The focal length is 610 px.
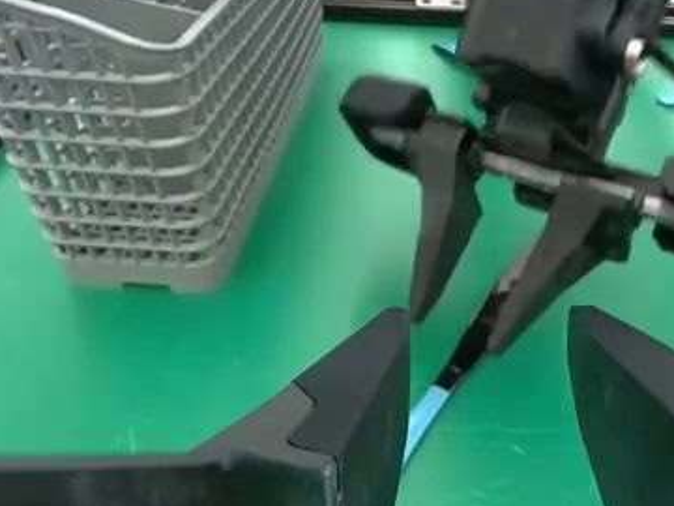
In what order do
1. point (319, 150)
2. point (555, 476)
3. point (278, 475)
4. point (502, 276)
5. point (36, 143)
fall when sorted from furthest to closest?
1. point (319, 150)
2. point (502, 276)
3. point (36, 143)
4. point (555, 476)
5. point (278, 475)

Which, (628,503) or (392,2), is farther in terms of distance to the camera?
(392,2)

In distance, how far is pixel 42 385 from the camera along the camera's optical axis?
0.296 meters

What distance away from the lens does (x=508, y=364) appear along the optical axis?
0.933ft

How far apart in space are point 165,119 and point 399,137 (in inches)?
4.01

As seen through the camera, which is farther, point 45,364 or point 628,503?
point 45,364

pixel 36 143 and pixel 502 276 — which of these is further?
pixel 502 276

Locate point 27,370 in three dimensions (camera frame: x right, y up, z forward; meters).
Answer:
(-0.137, -0.052, 0.303)

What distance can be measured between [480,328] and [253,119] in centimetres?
17.4

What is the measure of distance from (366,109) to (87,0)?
13.6 centimetres

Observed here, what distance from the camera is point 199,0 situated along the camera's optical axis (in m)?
0.391

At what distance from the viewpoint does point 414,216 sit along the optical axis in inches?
14.68

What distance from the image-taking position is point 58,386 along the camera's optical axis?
0.295 meters

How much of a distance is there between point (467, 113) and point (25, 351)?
0.330m

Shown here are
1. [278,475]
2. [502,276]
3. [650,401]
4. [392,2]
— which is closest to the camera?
[278,475]

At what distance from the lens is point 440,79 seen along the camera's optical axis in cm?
51.4

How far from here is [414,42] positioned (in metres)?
0.573

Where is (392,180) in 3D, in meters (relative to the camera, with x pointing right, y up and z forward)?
(0.038, 0.048, 0.403)

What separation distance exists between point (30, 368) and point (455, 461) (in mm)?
196

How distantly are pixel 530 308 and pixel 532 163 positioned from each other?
0.210 feet

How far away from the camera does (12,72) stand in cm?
25.9

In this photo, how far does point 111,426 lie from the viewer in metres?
0.277

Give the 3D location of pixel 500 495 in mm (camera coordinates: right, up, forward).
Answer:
(65, -97, 238)
